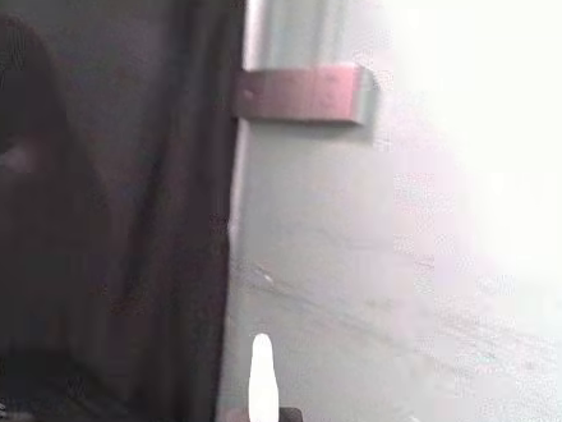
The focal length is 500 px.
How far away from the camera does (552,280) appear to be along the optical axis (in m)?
0.667

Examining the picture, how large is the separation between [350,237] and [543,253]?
0.281 m

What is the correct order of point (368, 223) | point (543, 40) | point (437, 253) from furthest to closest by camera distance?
1. point (368, 223)
2. point (437, 253)
3. point (543, 40)

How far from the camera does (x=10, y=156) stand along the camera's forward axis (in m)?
0.791

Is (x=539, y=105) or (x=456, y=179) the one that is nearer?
(x=539, y=105)

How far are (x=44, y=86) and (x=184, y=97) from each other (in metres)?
0.248

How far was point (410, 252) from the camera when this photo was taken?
0.784 meters

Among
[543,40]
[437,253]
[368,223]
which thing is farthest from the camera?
[368,223]

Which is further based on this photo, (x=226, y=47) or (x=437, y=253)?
(x=226, y=47)

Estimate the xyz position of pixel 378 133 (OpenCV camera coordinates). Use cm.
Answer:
(15.2, -12.1, 81.8)

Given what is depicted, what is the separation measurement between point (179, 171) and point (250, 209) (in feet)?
0.515

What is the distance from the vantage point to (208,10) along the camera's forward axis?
931 mm

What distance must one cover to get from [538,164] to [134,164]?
0.641 m

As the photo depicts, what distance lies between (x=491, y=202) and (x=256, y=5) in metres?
0.555

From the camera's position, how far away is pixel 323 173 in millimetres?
883

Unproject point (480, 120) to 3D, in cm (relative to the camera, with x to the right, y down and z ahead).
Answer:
(27.1, -12.2, 72.3)

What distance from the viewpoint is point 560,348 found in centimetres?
66.0

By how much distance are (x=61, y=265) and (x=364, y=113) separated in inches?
23.31

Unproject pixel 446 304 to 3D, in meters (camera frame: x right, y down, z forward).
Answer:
(0.238, 0.137, 0.749)

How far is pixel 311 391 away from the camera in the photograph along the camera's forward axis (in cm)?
89.4

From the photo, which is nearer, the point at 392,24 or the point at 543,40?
the point at 543,40

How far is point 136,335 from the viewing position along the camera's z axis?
968mm

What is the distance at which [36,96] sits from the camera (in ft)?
2.609
